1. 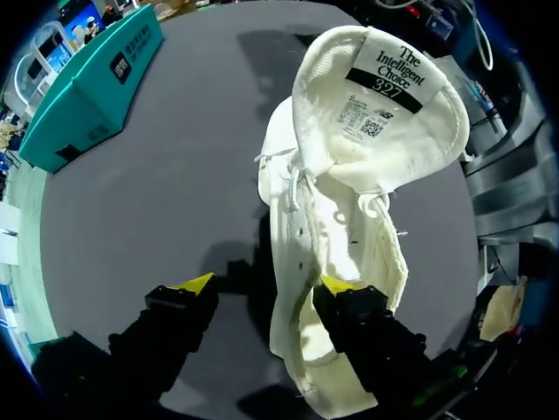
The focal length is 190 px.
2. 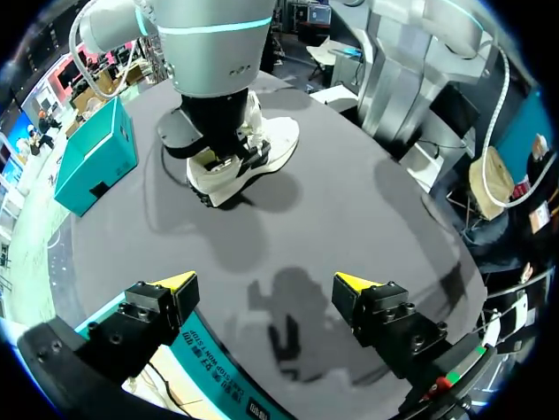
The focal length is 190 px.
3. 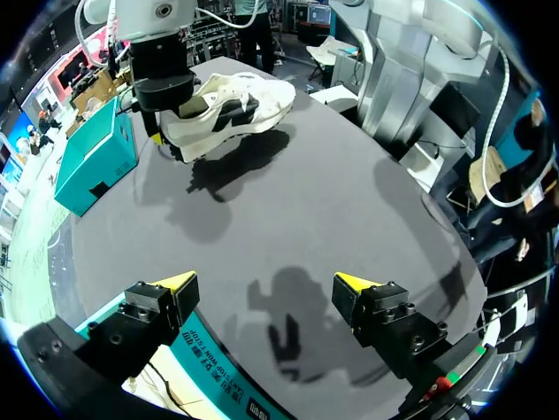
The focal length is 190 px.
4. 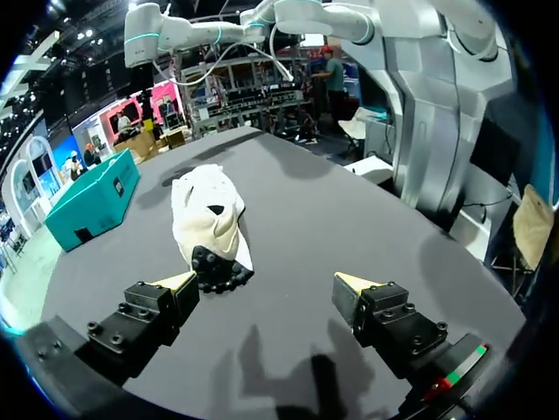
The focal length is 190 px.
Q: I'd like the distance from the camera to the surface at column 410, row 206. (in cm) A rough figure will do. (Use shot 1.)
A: Maybe 21 cm.
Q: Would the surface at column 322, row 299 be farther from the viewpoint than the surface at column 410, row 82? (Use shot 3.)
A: no
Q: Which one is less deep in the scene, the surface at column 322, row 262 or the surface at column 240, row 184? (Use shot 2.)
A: The surface at column 322, row 262, by the look of it.
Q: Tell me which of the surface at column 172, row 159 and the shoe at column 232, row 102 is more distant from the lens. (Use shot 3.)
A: That would be the surface at column 172, row 159.
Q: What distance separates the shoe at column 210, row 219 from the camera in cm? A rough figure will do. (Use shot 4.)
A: 19 cm, roughly.
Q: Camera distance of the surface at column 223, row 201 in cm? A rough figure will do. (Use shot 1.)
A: The surface at column 223, row 201 sits about 19 cm away.
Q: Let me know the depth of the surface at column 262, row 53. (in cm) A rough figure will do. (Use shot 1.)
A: About 25 cm.
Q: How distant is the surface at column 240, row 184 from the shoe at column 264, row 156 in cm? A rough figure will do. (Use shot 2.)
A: roughly 8 cm
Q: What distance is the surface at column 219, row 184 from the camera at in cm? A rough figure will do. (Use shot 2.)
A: Around 34 cm.
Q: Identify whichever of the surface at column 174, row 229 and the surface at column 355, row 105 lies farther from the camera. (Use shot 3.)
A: The surface at column 355, row 105 is farther.
